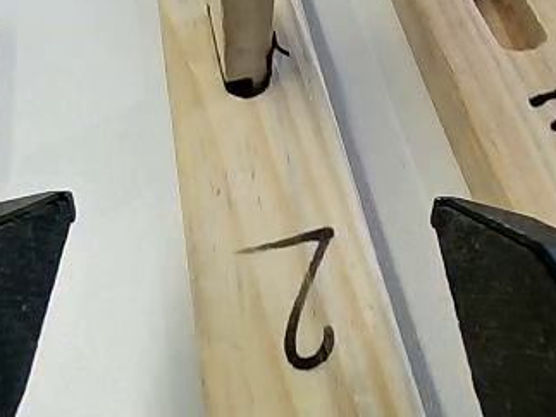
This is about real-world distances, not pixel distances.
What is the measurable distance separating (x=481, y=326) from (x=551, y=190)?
5.2cm

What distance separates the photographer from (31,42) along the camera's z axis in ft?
0.514

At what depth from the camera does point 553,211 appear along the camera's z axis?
115 millimetres

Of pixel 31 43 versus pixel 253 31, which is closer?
pixel 253 31

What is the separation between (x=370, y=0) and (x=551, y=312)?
120 mm

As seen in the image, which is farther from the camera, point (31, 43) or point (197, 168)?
point (31, 43)

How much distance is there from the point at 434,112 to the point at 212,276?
0.247ft

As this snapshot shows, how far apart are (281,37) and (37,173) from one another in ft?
0.247

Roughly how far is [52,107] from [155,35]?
38 millimetres

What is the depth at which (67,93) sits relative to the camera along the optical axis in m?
0.149

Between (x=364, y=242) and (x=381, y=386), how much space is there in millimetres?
29

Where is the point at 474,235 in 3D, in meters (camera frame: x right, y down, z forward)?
(0.031, 0.004, 0.083)

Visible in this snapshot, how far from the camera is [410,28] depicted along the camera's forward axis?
0.146m

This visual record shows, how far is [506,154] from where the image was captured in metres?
0.122

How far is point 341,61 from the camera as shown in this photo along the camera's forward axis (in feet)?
0.489

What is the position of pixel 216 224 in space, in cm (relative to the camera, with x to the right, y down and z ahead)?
(-1.4, 0.4, 11.6)

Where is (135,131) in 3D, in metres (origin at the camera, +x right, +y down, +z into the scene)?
(-0.040, -0.021, 0.143)

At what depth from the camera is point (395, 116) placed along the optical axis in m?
0.141

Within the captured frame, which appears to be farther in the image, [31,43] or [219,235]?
[31,43]

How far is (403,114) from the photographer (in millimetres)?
141

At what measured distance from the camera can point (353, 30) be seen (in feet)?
0.503
